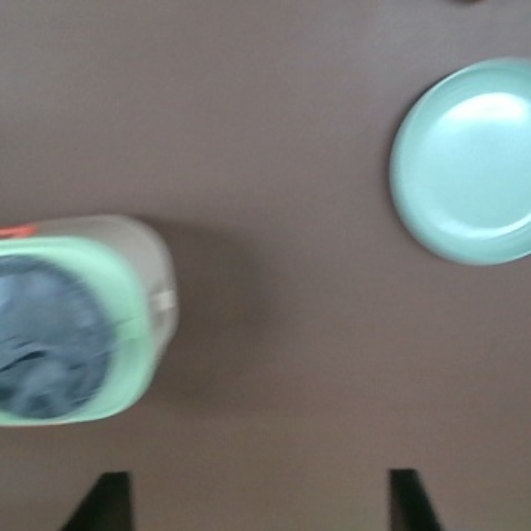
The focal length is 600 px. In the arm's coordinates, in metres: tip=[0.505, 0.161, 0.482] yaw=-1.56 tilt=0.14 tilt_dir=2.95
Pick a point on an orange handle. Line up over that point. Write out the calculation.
Orange handle: at (23, 231)
Where the gripper would land: (306, 203)
Offset right in the picture ≈ -0.229 m
Offset up in the picture ≈ 0.003 m
Picture right, in the arm's axes = (cos(yaw), sin(yaw)) = (cos(-1.56), sin(-1.56)) = (0.011, -1.000)
Picture up, in the arm's axes = (-sin(yaw), cos(yaw)) = (1.000, 0.011)
Move = offset right × picture right + offset up × picture up = -0.229 × (0.011, -1.000) + 0.003 × (1.000, 0.011) = (0.000, 0.229) m
Goal = tip + move = (0.505, 0.161) + (0.000, 0.229) = (0.505, 0.390) m
Length of the move = √(0.000² + 0.229²) = 0.229 m
Lined up already (within 0.02 m)? 0.229 ≥ 0.02, so no
